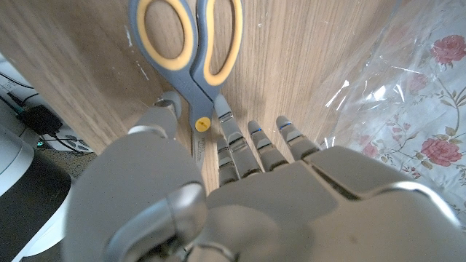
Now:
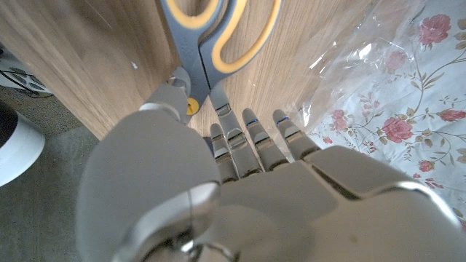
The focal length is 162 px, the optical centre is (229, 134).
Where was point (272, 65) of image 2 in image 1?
[289, 112]
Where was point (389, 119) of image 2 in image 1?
[426, 141]
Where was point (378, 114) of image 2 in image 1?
[411, 137]
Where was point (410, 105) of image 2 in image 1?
[447, 124]
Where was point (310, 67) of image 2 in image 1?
[326, 105]
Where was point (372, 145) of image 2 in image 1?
[414, 170]
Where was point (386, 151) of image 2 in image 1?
[434, 176]
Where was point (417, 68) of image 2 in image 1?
[443, 86]
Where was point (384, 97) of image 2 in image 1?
[414, 119]
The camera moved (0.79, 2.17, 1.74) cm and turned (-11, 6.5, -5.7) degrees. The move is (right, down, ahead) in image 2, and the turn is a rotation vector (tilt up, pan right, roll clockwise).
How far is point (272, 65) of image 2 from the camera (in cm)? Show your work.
In image 1: (289, 112)
Lens distortion: small, but non-square pixels can throw off triangulation
Depth by eye ≈ 25.9 cm
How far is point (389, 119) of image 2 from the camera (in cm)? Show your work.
In image 1: (426, 141)
Lens distortion: small
Corrected for the turn = (426, 141) rotated by (11, -6.5, 5.7) degrees = (386, 127)
Shift in y = 127 − 119 = 8 px, too small to triangulate
Depth by eye ≈ 56.9 cm
